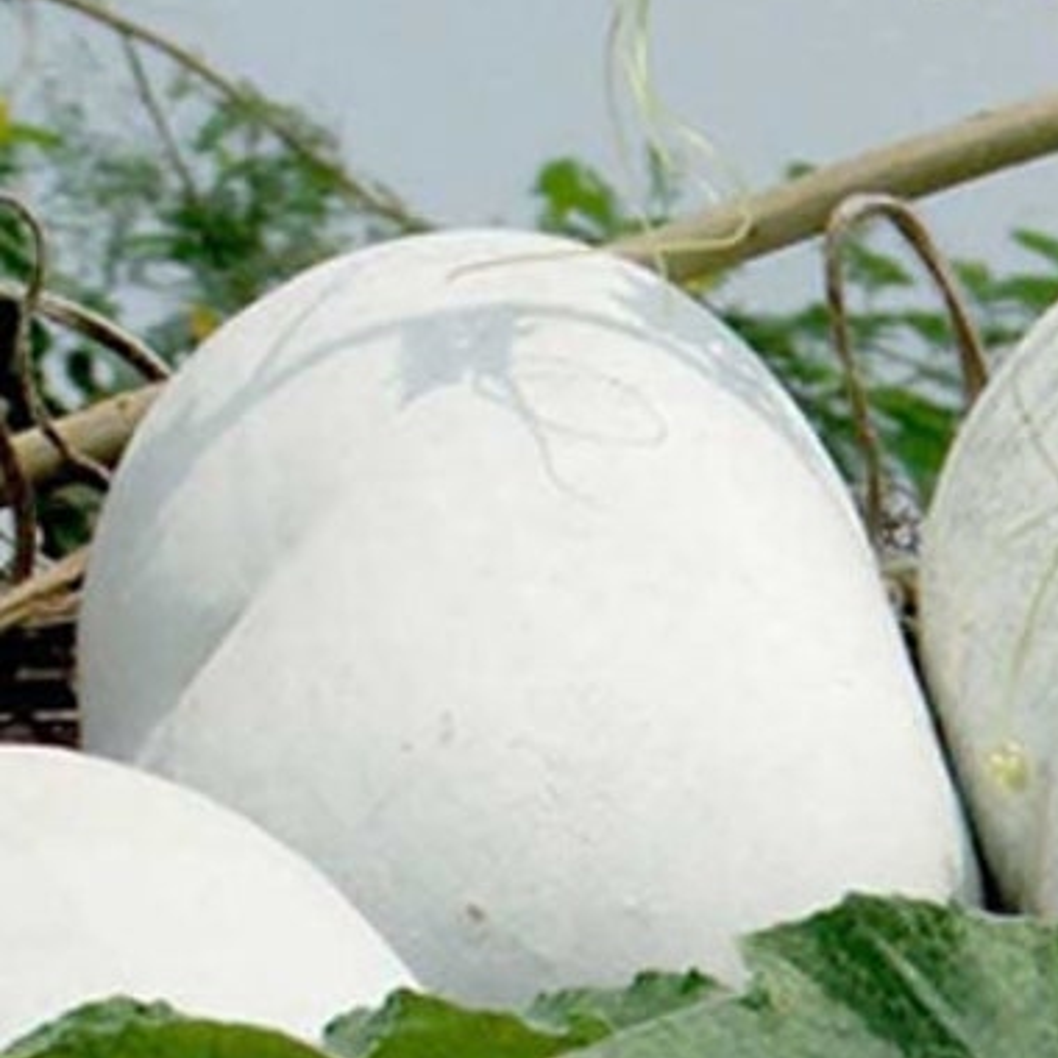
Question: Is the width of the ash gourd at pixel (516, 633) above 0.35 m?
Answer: No.

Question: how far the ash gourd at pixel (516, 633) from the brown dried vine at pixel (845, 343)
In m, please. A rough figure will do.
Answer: 0.4

